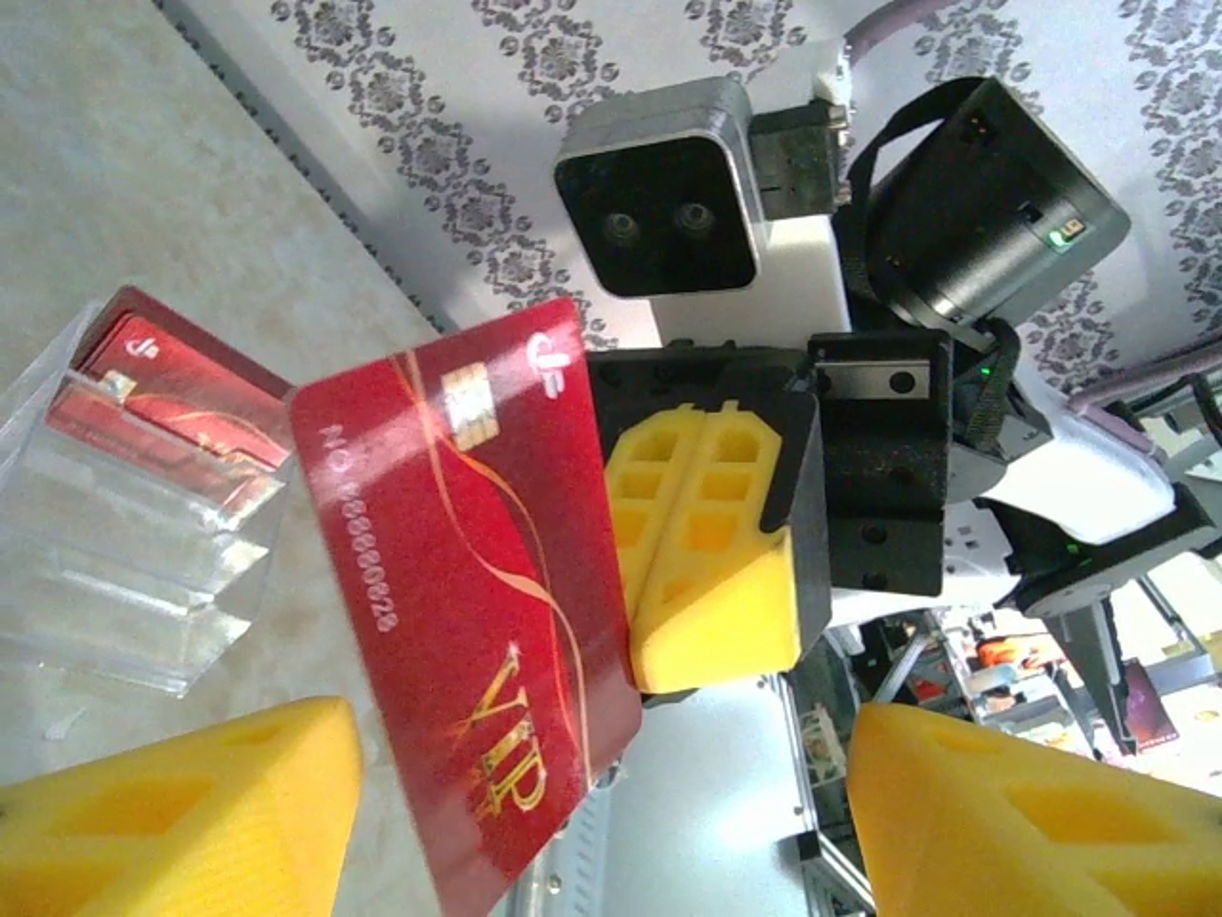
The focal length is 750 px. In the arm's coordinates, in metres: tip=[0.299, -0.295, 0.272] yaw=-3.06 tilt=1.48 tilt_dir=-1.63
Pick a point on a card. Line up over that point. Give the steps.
Card: at (478, 612)
Going straight down, the gripper lands at: (441, 806)
Gap right in the picture ≈ -0.014 m (measured in the arm's xy plane; from this camera angle, the point appears right of the landing spot)
Gap up in the picture ≈ 0.018 m
Picture right, in the arm's axes = (cos(yaw), sin(yaw)) = (cos(-3.06), sin(-3.06)) = (-0.997, -0.082)
Picture up, in the arm's axes = (-sin(yaw), cos(yaw)) = (0.082, -0.997)
Move = gap right × picture right + gap up × picture up = -0.014 × (-0.997, -0.082) + 0.018 × (0.082, -0.997) = (0.015, -0.017) m
Target = tip + move = (0.299, -0.295) + (0.015, -0.017) = (0.314, -0.312) m
Length of the move = √(0.015² + (-0.017)²) = 0.023 m
Lined up already (within 0.02 m)? 0.023 ≥ 0.02, so no
